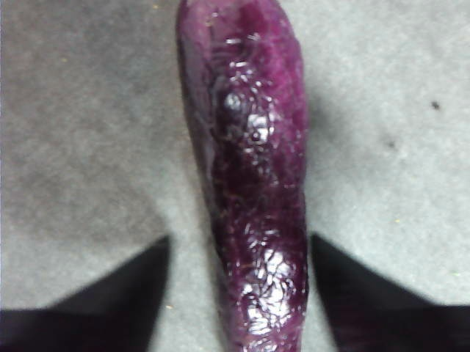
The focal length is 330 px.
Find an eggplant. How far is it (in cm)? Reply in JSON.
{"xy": [242, 66], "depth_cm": 9.8}
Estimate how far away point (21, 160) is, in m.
0.132
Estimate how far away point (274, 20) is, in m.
0.100
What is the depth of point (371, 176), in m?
0.146
